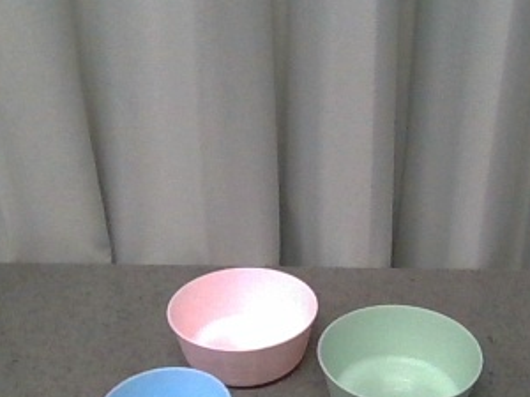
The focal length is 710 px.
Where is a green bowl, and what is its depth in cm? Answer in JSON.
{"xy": [401, 366], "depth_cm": 55.5}
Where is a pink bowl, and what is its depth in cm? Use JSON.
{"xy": [241, 322], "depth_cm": 60.9}
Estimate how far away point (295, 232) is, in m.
0.725
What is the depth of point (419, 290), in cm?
68.0
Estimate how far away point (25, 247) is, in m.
0.709
